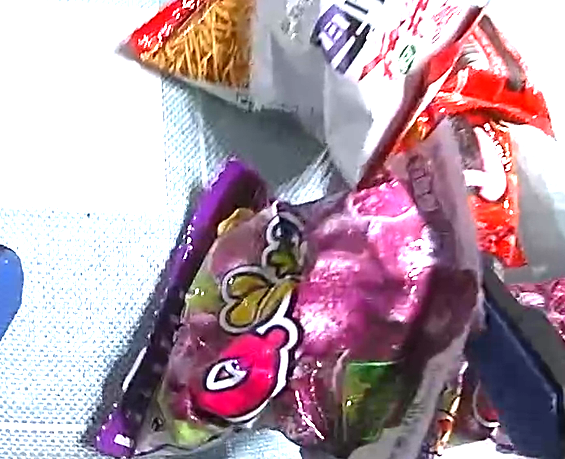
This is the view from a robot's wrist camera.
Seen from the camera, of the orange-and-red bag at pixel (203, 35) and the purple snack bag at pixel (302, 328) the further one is the orange-and-red bag.
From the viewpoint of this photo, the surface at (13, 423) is 11.6 centimeters away.
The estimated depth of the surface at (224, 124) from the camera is 16.3 centimeters.
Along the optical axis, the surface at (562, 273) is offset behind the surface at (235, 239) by 8.6 centimeters.
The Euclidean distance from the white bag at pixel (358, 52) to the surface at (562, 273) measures 16.2 centimeters.
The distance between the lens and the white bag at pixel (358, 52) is 12.5 centimeters.
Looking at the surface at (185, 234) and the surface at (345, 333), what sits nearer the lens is the surface at (345, 333).
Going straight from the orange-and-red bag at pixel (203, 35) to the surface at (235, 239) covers 6.6 centimeters.
